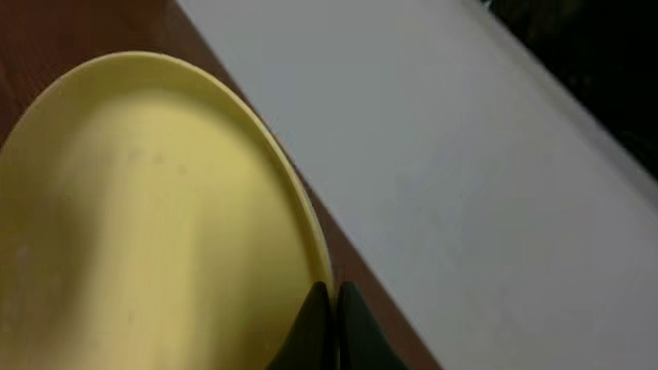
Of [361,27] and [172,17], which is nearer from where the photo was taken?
[361,27]

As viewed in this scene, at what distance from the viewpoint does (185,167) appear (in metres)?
0.134

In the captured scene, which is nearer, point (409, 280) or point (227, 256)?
point (227, 256)

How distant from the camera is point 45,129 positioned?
0.145 m

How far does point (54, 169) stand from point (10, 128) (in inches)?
12.24

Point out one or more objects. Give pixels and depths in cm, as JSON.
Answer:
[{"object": "yellow plate", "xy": [152, 207], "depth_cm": 14.2}]

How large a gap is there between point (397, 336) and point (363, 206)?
209mm

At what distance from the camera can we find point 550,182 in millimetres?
408

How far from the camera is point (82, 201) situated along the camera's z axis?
15.1 cm

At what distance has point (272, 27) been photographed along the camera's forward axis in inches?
22.72

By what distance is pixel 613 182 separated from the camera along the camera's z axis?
0.379 meters

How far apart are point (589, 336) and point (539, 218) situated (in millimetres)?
157

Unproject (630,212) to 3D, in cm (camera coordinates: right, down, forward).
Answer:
(33.4, 3.0, 37.6)

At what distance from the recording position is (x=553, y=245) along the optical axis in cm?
41.9

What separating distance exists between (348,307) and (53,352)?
0.144 m

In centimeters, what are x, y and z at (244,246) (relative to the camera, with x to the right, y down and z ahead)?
(-3.0, 2.2, 12.1)

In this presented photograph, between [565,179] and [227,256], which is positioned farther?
[565,179]

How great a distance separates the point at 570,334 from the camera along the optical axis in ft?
1.406
